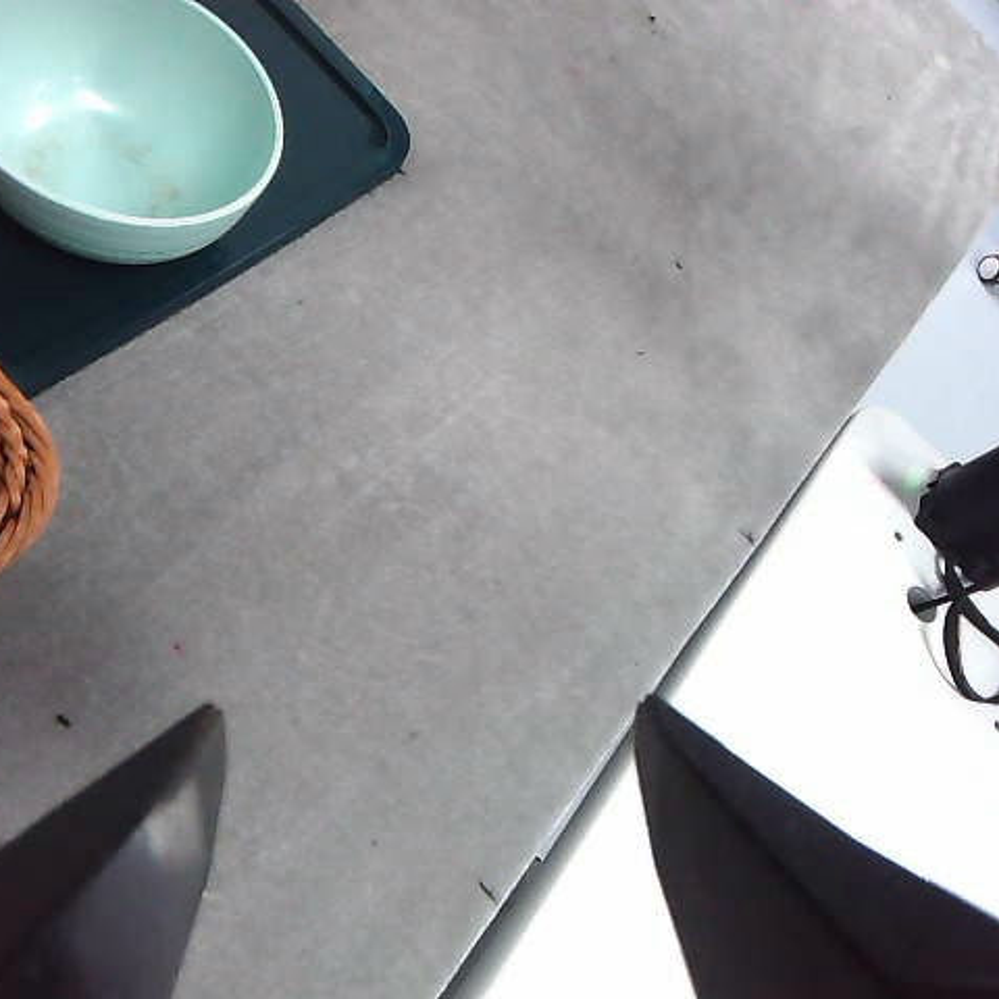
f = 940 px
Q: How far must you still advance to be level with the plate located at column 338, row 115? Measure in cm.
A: 39.4 centimeters
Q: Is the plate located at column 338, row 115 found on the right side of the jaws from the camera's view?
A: No
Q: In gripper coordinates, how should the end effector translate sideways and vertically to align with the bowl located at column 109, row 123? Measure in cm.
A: 13.7 centimeters to the left and 8.0 centimeters up
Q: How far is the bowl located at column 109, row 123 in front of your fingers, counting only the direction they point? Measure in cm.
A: 32.3 centimeters
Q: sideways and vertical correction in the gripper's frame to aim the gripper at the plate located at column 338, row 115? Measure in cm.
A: 4.8 centimeters to the left and 8.5 centimeters up
